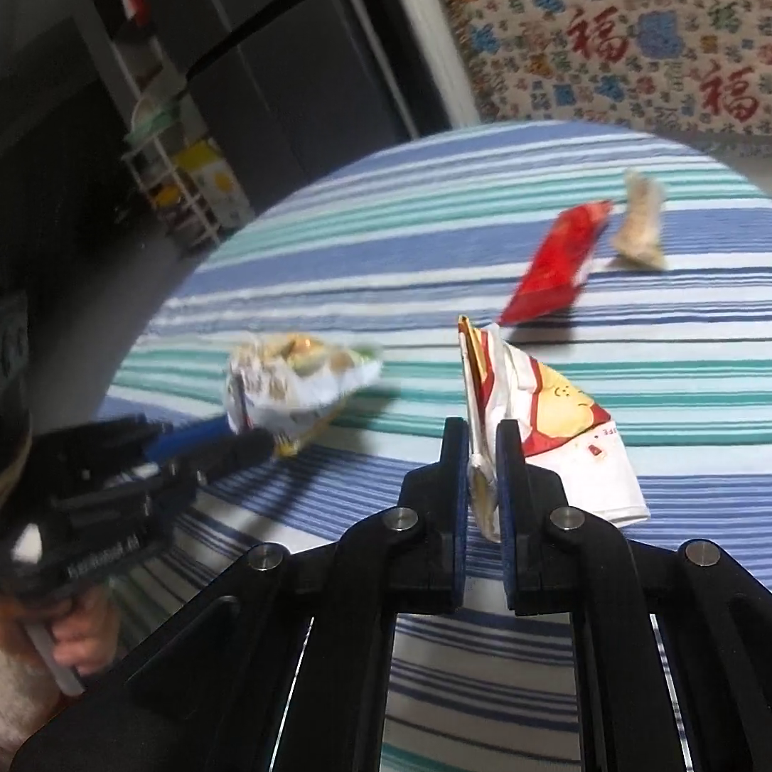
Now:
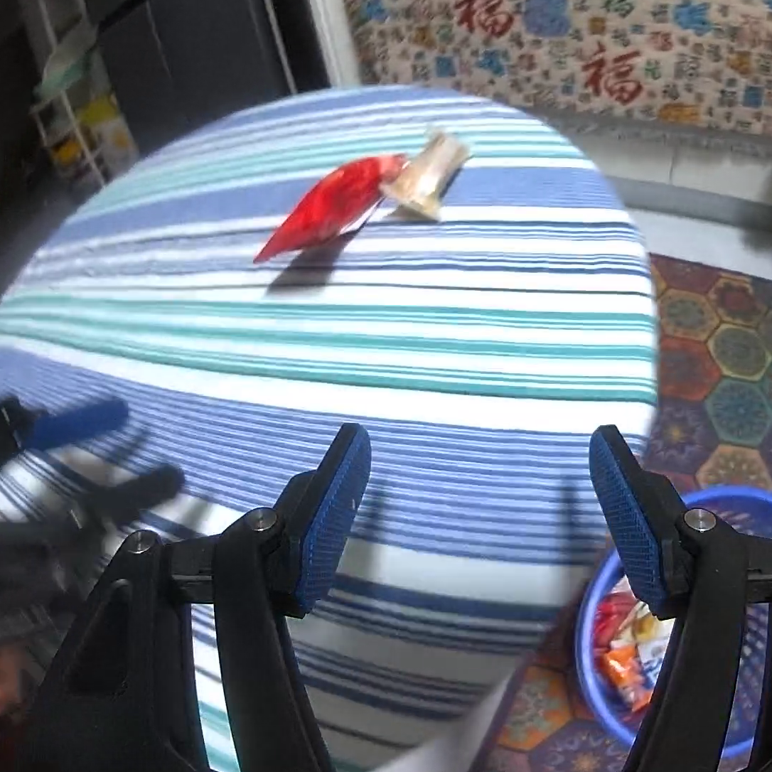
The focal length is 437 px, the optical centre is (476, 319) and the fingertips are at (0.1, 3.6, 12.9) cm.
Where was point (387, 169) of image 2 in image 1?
[598, 217]
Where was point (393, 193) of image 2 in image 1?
[619, 244]
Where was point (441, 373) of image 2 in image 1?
[715, 426]
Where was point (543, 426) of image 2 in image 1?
out of view
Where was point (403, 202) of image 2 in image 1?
[628, 253]
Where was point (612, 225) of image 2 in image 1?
out of view
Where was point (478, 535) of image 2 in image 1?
[770, 570]
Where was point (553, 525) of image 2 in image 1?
out of view
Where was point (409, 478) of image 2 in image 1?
[710, 528]
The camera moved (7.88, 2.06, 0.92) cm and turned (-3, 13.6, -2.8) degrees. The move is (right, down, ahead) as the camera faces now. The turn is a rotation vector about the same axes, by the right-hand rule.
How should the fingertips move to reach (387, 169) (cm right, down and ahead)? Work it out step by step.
Match in image 1: (598, 217)
Lens distortion: too large to triangulate
Depth ~ 26.4 cm
Right of the camera ~ -5.7 cm
Down from the camera ~ -9.6 cm
From the fingertips = (right, down, depth) - fingertips = (-5.7, -9.6, 26.4) - (0.1, 3.6, 12.9) = (-5.8, -13.2, 13.5) cm
Would the fingertips close on that exact spot? no
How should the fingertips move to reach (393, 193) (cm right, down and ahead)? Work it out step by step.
Match in image 1: (619, 244)
Lens distortion: too large to triangulate
Depth ~ 25.5 cm
Right of the camera ~ -5.0 cm
Down from the camera ~ -7.6 cm
From the fingertips = (right, down, depth) - fingertips = (-5.0, -7.6, 25.5) - (0.1, 3.6, 12.9) = (-5.1, -11.2, 12.6) cm
Would the fingertips close on that exact spot? no
